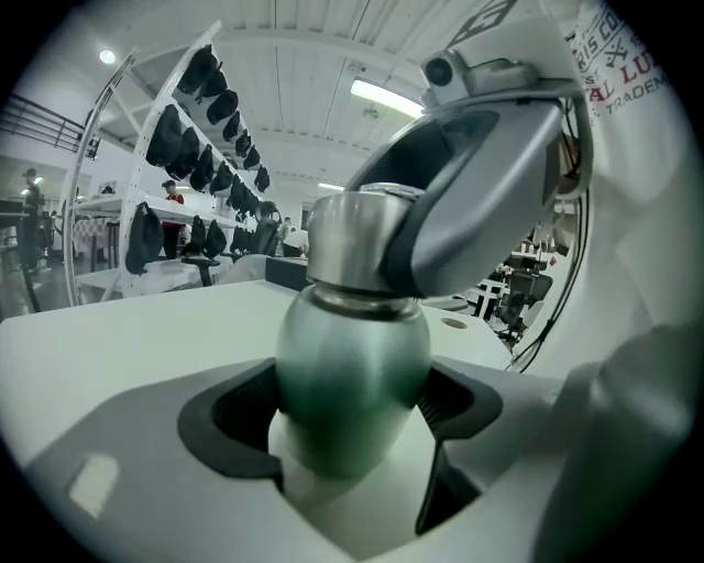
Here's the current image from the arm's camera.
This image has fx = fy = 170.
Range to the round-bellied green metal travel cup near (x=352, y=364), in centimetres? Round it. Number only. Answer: 7
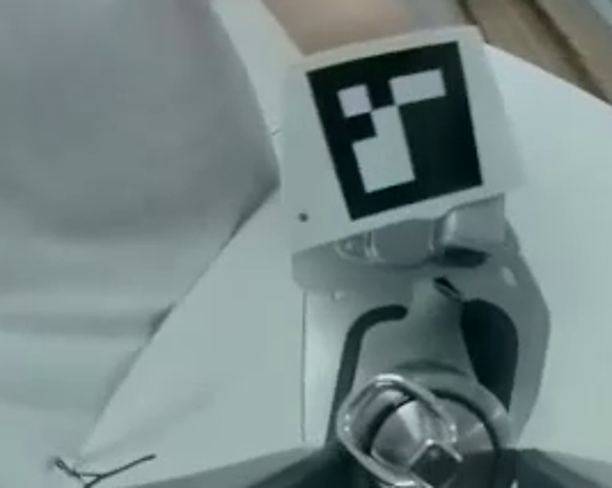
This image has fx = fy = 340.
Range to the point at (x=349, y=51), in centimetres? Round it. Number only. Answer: 11
